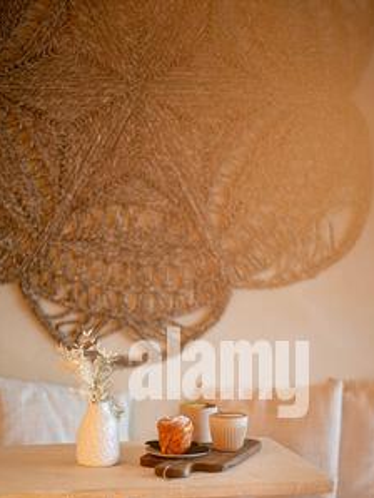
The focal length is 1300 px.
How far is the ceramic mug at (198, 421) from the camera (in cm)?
332.8
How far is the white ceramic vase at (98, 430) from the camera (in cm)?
312.9
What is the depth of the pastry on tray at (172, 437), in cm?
316.8
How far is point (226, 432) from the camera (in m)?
3.24
